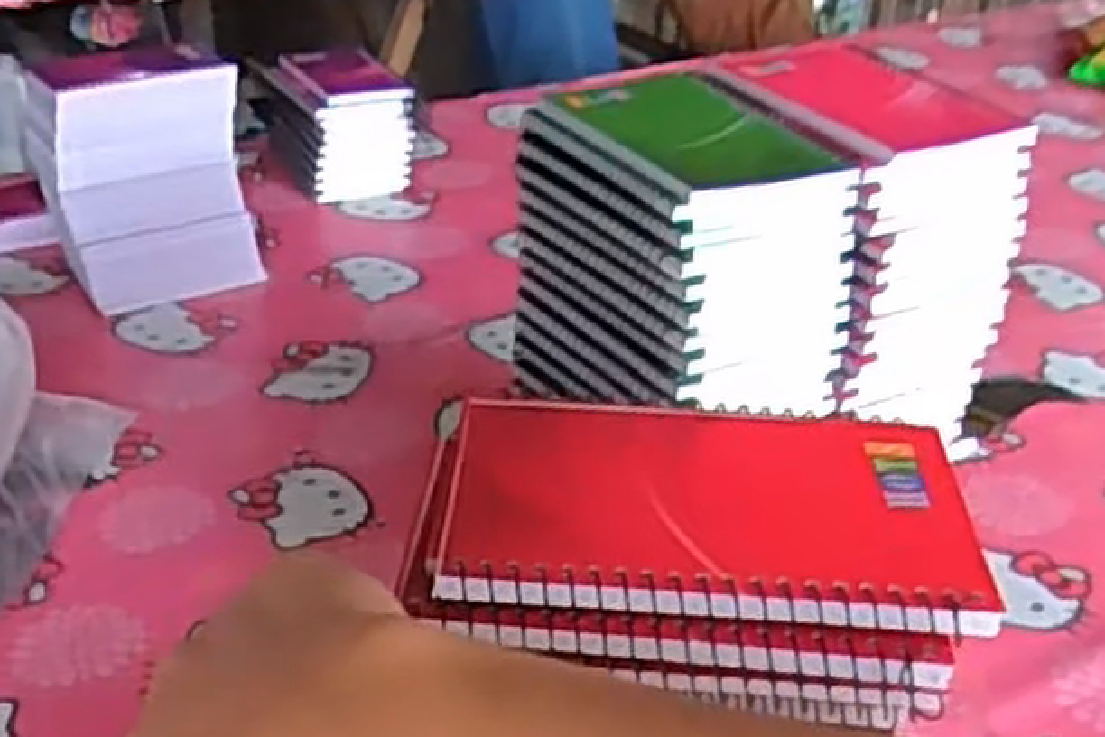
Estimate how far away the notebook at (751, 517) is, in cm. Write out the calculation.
Edge pixels: (436, 542), (996, 583)
True size ≈ 14.3 cm
Apparent size = √((996 − 436)² + (583 − 542)²) = 561 px
Focal length ≈ 1380 px
Depth = focal length × true size ÷ apparent size = 1380 × 14.3 ÷ 561 = 35.2 cm
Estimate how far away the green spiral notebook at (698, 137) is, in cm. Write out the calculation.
Edge pixels: (545, 101), (851, 167)
True size ≈ 13.1 cm
Apparent size = √((851 − 545)² + (167 − 101)²) = 313 px
Depth = focal length × true size ÷ apparent size = 1380 × 13.1 ÷ 313 = 57.8 cm
